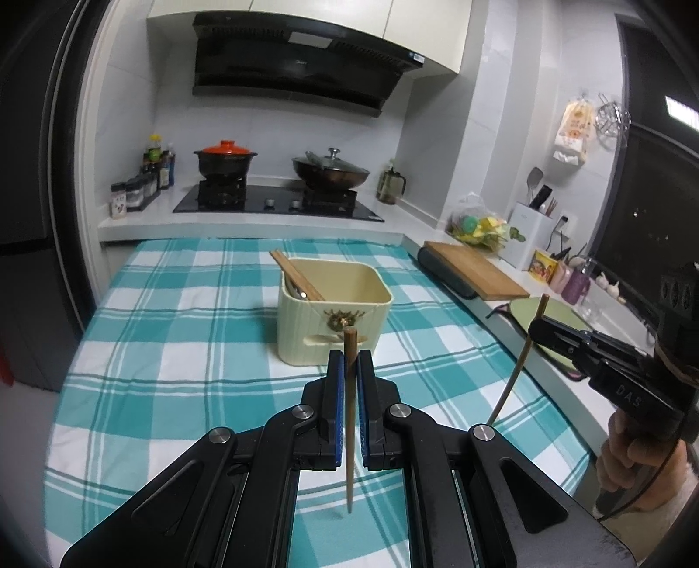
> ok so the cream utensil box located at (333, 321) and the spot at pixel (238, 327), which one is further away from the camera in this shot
the spot at pixel (238, 327)
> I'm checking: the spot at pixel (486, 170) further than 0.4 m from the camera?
yep
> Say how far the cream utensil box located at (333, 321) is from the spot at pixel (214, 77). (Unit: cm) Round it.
111 cm
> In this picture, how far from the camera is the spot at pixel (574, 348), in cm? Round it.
13 cm
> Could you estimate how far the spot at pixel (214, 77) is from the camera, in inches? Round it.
29 in
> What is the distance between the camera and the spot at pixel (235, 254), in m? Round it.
0.66 m
